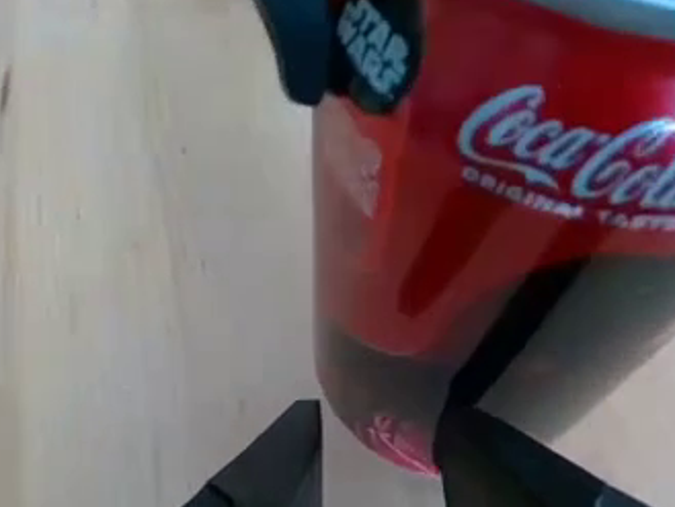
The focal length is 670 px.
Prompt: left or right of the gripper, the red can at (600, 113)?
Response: right

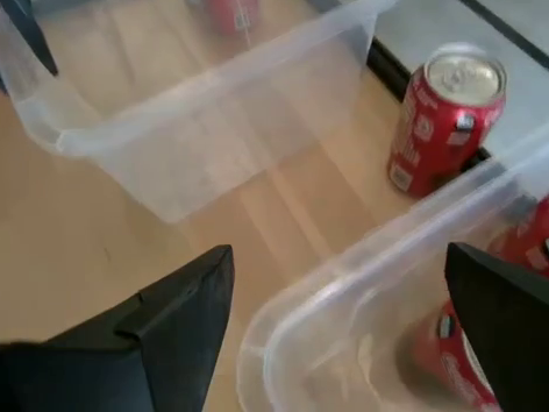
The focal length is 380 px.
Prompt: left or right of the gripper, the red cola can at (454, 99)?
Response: right

